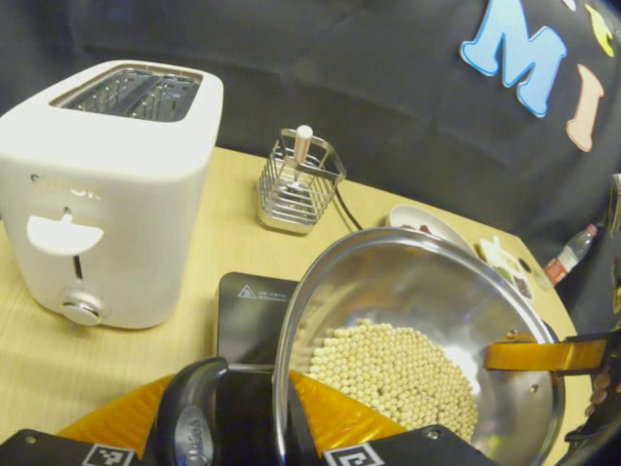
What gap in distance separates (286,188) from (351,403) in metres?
0.293

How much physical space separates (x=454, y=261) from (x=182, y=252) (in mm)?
218

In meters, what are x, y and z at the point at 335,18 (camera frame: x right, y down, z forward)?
(0.068, -0.381, 0.386)

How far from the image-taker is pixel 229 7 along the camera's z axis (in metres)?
0.334

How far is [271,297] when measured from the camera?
0.750ft

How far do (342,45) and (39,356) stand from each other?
589mm

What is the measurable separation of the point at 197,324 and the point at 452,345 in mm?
234

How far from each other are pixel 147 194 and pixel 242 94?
41.3 centimetres

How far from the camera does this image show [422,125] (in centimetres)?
57.4

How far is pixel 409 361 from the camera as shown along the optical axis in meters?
0.225

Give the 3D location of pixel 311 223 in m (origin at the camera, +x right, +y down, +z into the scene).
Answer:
(0.002, -0.013, 0.387)

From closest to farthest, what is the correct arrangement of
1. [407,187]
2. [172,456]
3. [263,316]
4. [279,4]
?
[172,456]
[263,316]
[279,4]
[407,187]

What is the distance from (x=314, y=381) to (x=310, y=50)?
0.499 meters

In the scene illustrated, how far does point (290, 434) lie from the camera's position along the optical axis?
0.280 ft

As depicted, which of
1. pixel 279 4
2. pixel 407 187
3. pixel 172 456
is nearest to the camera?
pixel 172 456

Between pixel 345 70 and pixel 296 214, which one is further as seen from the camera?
pixel 345 70

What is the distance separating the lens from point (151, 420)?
3.11 inches

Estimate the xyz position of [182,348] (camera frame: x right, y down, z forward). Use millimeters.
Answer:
(-93, 103, 210)

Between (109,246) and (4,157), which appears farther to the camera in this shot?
(109,246)

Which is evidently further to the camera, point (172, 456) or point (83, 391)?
point (83, 391)

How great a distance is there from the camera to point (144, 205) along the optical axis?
115mm

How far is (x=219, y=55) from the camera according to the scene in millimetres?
389

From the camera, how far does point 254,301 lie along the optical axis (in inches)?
8.69
